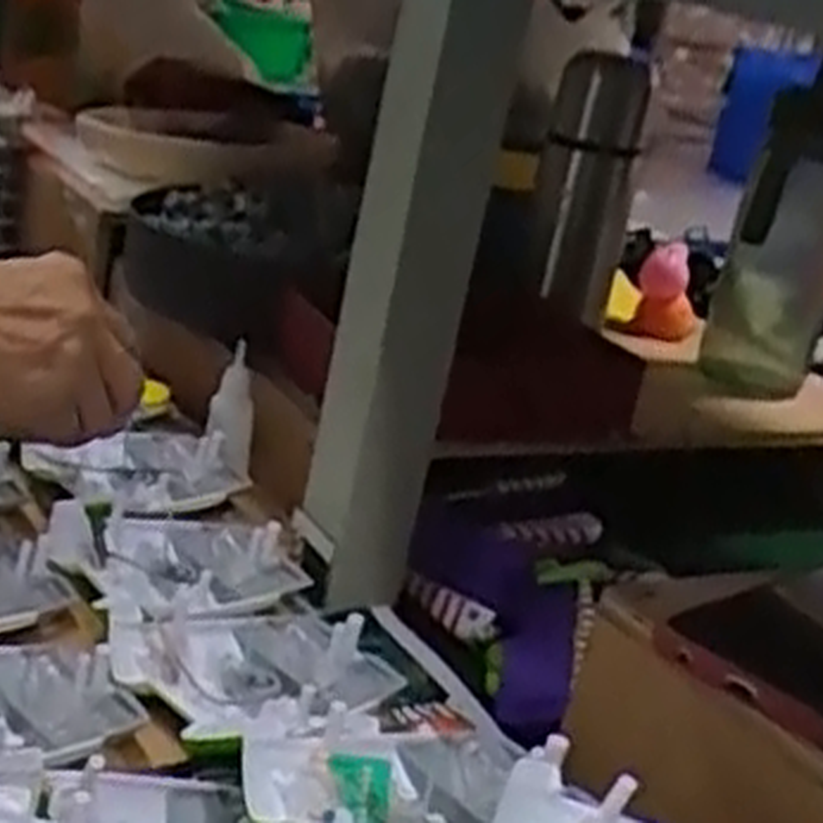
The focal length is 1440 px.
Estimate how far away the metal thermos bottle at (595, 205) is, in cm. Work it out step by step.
Edge pixels: (612, 51), (561, 311)
Physical size ≈ 16.5 cm
Size in pixels = √((612 - 561)² + (311 - 51)²) = 265 px
Depth = focal length × physical size / size in pixels = 1440 × 16.5 / 265 = 89.7 cm
